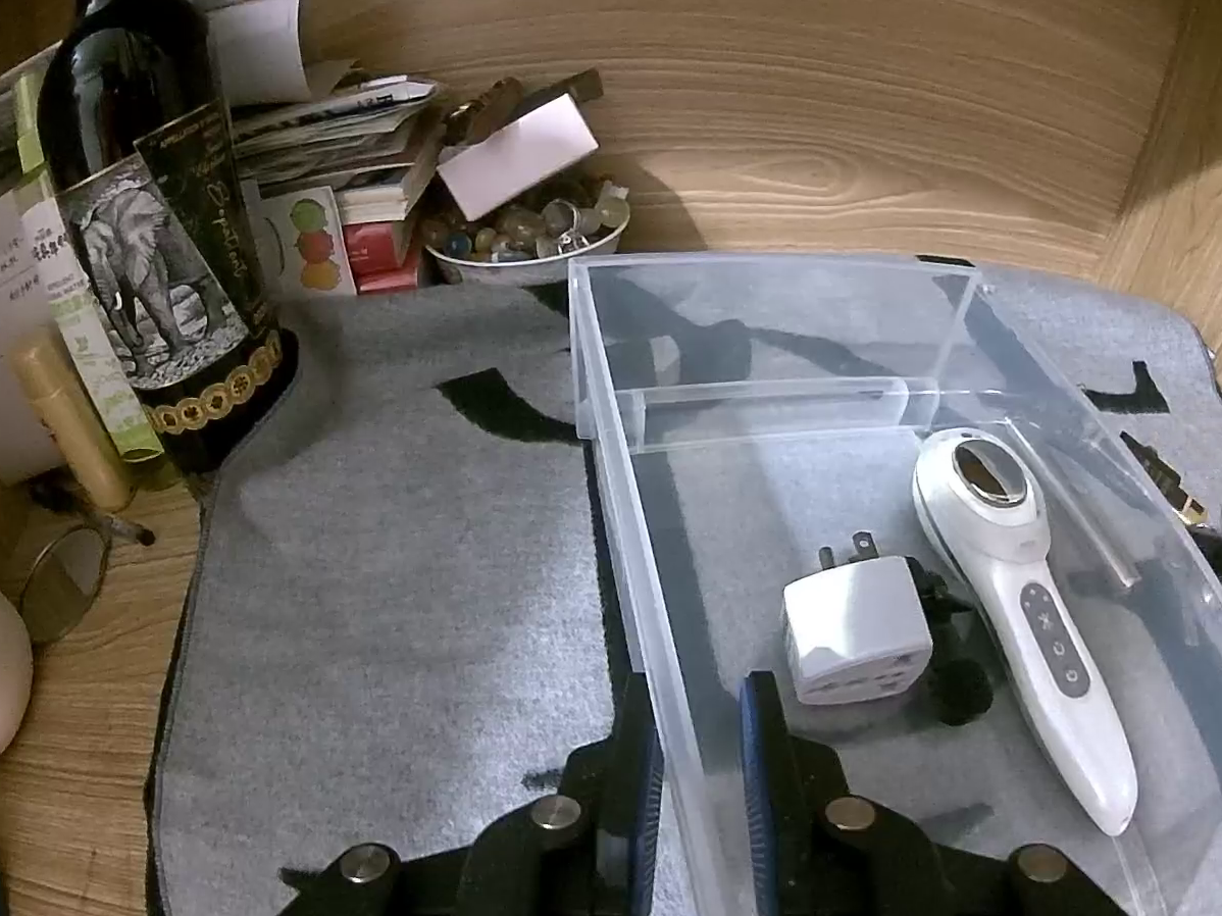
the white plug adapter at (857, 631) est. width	3.8 cm.
